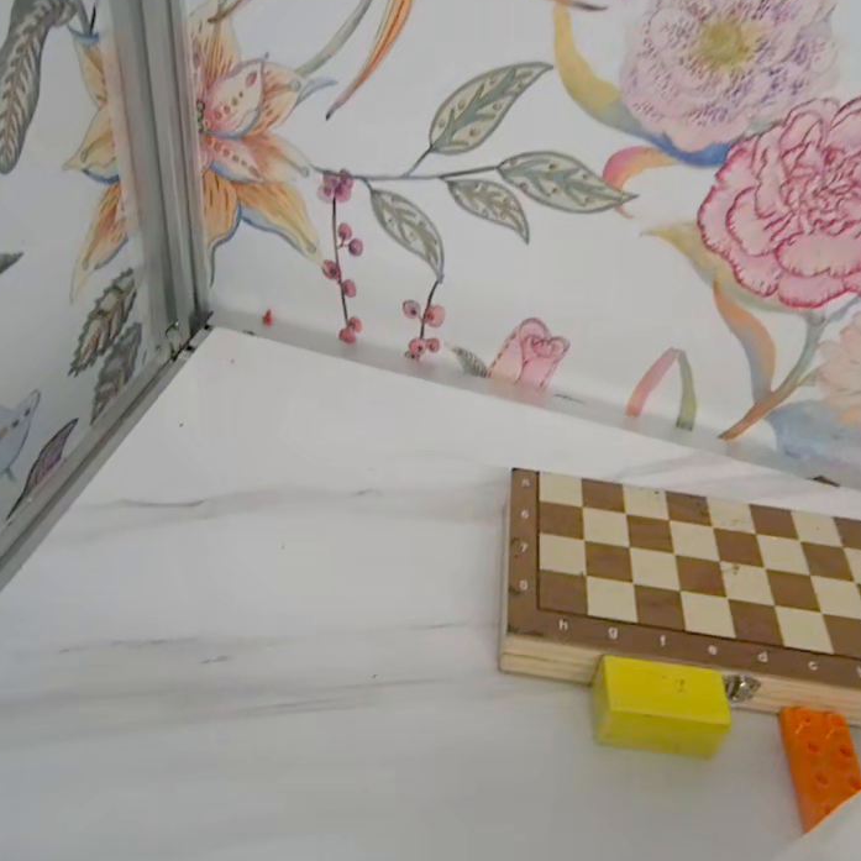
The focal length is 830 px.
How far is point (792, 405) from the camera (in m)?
0.602
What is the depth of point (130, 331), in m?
0.636
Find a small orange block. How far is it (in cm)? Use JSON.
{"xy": [818, 740], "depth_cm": 41.1}
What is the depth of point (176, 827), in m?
0.363
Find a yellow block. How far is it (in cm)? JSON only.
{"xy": [661, 709], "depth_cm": 39.5}
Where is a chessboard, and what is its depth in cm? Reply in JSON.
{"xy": [776, 596], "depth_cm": 45.1}
